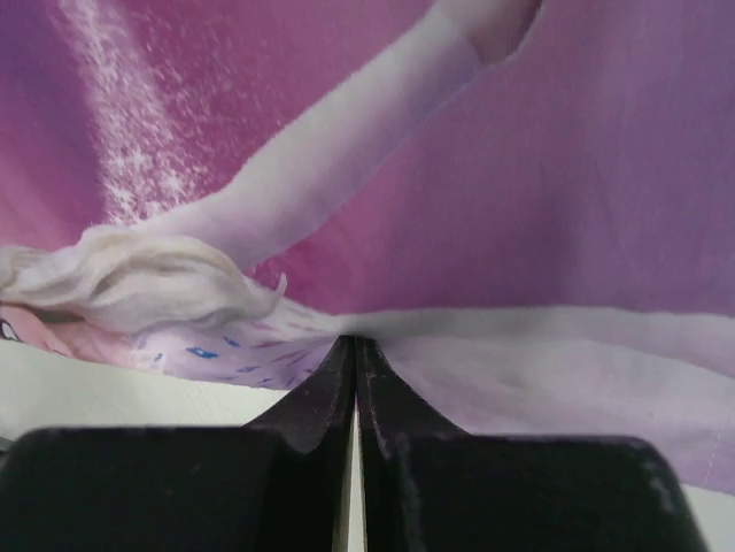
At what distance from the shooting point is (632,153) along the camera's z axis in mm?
83

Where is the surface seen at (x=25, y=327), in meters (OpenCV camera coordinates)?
(-0.156, 0.022, 0.203)

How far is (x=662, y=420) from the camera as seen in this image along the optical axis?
0.12m

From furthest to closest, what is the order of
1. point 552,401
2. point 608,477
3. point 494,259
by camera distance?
1. point 552,401
2. point 494,259
3. point 608,477

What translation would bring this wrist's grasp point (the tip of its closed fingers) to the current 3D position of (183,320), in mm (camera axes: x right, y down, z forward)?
(-62, -6, 10)

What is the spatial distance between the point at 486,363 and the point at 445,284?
0.03 metres

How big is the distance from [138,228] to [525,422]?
5.35 inches

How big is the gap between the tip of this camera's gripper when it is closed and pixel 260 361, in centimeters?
3.9

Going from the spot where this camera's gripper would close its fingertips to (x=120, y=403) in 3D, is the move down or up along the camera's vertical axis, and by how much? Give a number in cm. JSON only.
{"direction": "down", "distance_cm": 4.9}

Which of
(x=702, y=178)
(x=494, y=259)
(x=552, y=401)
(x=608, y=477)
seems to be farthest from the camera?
(x=552, y=401)

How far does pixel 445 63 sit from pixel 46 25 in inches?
3.81

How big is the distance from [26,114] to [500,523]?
159 millimetres

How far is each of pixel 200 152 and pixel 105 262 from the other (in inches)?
2.59

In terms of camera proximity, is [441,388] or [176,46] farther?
[441,388]

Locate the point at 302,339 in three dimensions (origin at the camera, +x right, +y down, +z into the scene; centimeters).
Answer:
(-2.1, 2.0, 14.9)

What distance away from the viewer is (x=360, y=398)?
3.80 inches

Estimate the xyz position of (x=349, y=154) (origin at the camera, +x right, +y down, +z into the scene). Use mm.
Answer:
(-4, -29, 104)

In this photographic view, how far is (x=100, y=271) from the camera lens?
0.16 meters

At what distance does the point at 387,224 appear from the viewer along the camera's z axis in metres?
0.11

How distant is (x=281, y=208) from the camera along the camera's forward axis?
0.398 feet

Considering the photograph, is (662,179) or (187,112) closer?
(662,179)

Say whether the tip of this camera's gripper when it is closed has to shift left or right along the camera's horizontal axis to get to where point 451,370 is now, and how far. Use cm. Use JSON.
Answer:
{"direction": "right", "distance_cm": 2.9}

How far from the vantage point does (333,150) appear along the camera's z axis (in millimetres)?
105

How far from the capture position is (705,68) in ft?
0.23

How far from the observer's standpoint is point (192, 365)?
176mm

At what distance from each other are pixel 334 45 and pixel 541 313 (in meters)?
0.08
